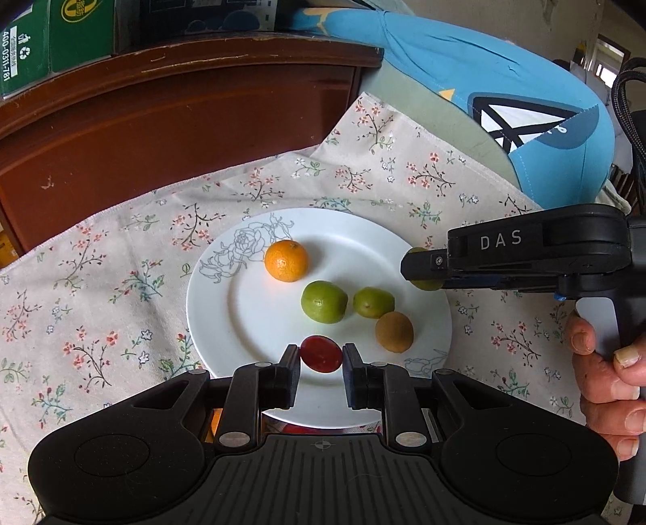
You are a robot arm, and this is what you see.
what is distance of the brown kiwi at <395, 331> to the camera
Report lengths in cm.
The camera sees the brown kiwi at <395, 331> at a depth of 19.5 cm.

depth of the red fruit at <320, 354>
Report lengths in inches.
The z-distance from the camera to the red fruit at <320, 354> is 5.5 in.

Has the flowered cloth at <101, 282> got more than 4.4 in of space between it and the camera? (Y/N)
Y

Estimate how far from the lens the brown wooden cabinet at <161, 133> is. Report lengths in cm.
Measured from the camera, the brown wooden cabinet at <161, 133> is 23.5 cm away.

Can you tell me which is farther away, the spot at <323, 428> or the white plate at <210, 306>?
When the spot at <323, 428> and the white plate at <210, 306> are compared by camera distance, the farther is the white plate at <210, 306>.

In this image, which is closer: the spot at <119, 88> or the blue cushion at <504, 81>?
Of the spot at <119, 88> and the blue cushion at <504, 81>, the one in front from the camera's view is the spot at <119, 88>.

